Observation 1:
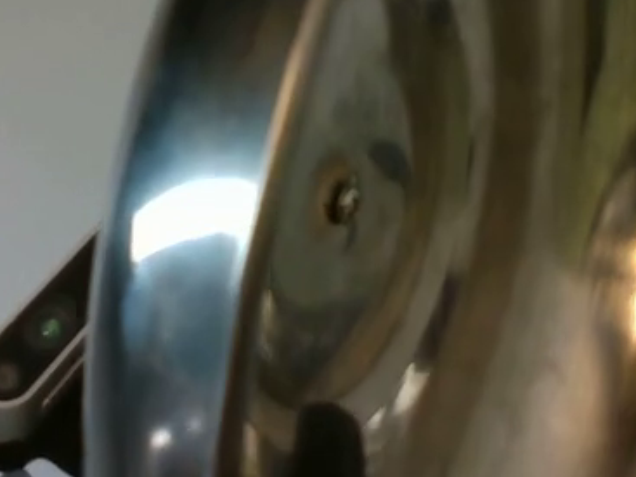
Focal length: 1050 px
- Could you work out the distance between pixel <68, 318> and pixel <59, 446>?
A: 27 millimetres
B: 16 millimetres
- A
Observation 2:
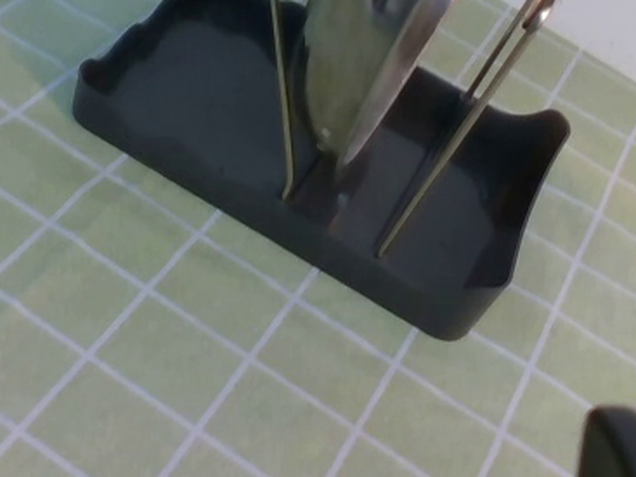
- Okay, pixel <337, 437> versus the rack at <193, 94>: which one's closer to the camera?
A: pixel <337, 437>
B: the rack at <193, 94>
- A
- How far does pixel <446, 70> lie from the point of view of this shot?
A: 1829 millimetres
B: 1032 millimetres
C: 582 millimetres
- C
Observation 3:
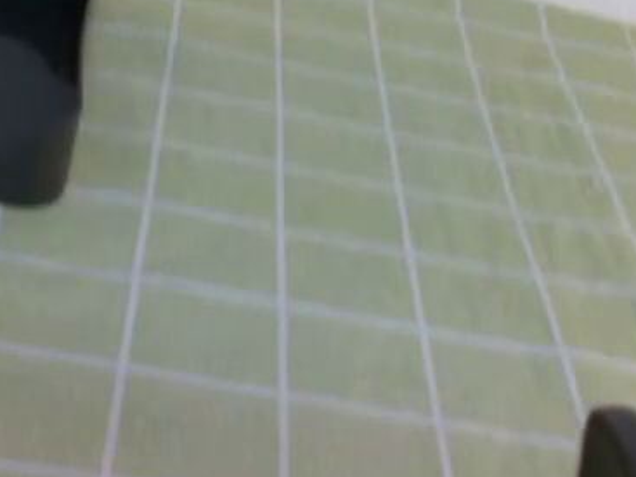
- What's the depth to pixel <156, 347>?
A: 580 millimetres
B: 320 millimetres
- B
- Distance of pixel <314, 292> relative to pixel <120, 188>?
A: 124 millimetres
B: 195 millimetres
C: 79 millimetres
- C
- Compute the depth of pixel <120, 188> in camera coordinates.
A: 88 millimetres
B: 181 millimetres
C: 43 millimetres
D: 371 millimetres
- D
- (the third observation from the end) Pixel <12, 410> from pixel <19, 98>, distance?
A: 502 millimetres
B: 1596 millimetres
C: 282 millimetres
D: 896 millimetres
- A
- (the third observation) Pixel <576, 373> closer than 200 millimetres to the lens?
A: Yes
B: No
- B
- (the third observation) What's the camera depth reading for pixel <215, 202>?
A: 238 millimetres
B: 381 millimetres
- B
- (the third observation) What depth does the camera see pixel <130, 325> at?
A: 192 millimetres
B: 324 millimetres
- B
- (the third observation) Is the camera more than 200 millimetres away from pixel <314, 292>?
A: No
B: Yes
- B
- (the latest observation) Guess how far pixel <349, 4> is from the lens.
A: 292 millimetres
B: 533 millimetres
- B
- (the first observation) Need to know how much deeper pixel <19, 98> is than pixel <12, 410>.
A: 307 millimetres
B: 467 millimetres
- B
